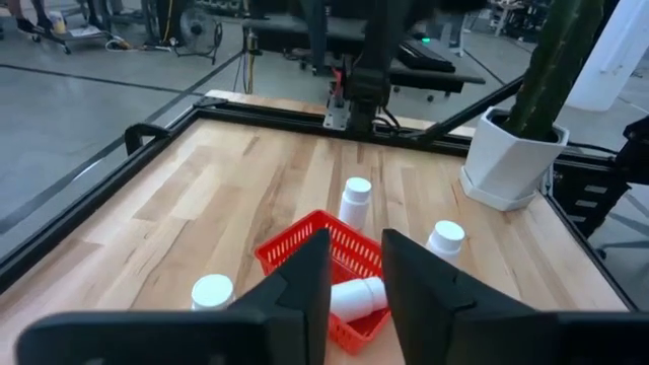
Which of the two, the bottle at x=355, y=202 or the basket at x=355, y=248, is closer to the gripper's fingertips right now?
the basket
Ignoring left and right, is the bottle up or down from the cap at x=213, y=290 in the picture?
up
Which side of the gripper jaws is the cap at x=213, y=290 on in the image, right or left?
left
Against the bottle as a reference, what is the depth of the cap at x=213, y=290 relative to the camera? Answer farther or closer.
closer
